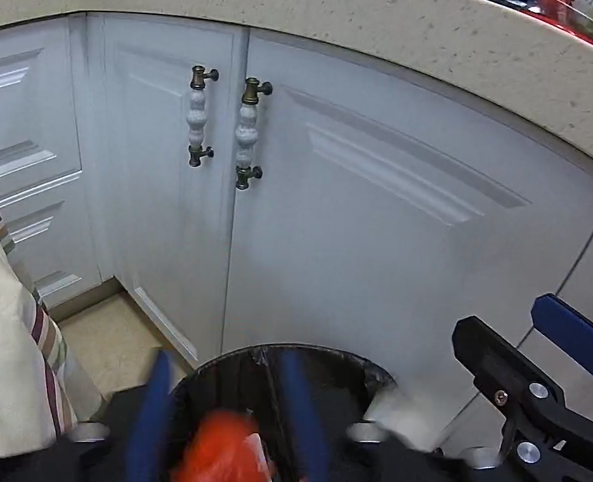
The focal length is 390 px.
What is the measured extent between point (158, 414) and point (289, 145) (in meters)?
0.315

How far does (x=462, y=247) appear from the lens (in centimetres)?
29.2

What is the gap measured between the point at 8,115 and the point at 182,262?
0.403 m

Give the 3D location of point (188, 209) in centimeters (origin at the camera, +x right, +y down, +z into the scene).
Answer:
(-15.0, -4.5, 53.0)

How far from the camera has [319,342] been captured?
448 mm

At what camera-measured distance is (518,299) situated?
269 millimetres

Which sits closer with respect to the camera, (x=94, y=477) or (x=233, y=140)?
(x=94, y=477)

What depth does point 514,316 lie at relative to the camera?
275 millimetres

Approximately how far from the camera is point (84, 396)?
27.1 cm

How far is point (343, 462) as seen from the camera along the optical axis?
0.246 feet

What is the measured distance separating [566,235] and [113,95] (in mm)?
630

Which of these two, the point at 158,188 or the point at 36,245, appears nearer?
the point at 158,188

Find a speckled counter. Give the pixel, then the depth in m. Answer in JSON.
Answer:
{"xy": [419, 18], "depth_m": 0.212}

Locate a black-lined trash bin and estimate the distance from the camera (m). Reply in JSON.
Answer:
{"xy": [362, 380], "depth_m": 0.389}

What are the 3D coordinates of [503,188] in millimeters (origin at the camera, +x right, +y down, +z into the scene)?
(149, -39, 251)

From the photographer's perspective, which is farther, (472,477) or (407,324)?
(407,324)

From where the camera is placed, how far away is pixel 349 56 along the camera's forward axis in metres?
0.288

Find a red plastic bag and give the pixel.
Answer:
(222, 465)

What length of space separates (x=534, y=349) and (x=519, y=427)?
227mm

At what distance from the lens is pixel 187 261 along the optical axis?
0.593 m
